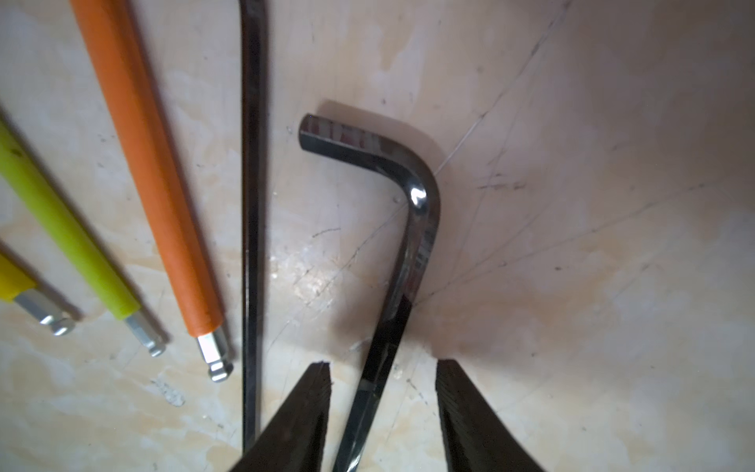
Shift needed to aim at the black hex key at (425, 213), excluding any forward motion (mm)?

right by 14 millimeters, then up by 56 millimeters

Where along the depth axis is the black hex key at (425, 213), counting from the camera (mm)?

83 millimeters

